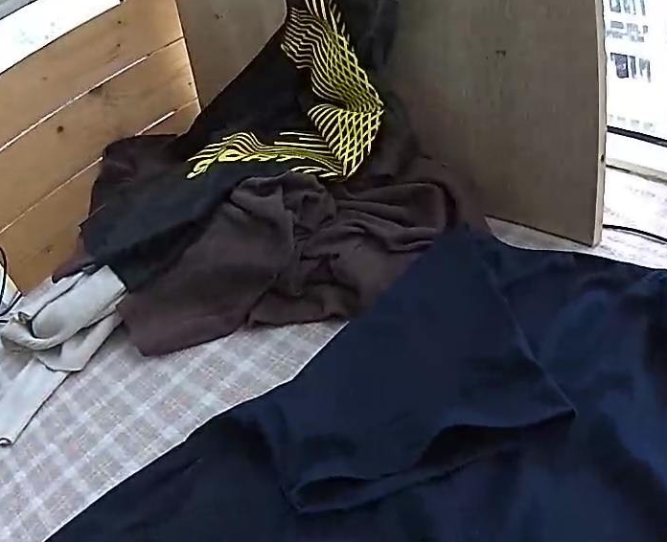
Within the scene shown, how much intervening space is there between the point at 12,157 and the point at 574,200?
0.663 m

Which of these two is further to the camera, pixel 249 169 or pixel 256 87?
pixel 256 87

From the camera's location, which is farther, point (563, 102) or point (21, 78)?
point (21, 78)

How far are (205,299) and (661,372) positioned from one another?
1.178ft

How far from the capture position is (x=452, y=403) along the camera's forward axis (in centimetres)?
34.9

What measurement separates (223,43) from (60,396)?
47.5cm

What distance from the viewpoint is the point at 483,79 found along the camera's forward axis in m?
0.478

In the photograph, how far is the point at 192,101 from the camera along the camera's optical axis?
33.01 inches

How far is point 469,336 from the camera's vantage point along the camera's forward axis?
38.5 cm

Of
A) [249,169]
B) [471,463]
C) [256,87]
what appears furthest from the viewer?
[256,87]

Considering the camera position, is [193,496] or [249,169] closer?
[193,496]

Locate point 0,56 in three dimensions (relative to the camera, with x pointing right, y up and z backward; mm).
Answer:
(-440, 324, -688)

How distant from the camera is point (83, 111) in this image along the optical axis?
29.37 inches

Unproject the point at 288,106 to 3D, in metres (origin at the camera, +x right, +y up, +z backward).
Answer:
(-0.043, 0.174, -0.603)

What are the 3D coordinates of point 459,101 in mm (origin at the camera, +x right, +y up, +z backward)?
(112, 155, -506)

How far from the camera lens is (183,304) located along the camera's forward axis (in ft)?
1.646

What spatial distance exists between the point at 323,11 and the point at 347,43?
0.132 feet

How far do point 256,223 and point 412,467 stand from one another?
0.791 ft

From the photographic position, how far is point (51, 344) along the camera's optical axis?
1.741 ft

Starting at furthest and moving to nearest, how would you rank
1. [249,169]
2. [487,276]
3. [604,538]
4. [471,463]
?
[249,169], [487,276], [471,463], [604,538]

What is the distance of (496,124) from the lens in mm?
487

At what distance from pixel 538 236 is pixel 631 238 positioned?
0.082 m

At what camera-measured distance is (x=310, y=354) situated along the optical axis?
1.449 feet
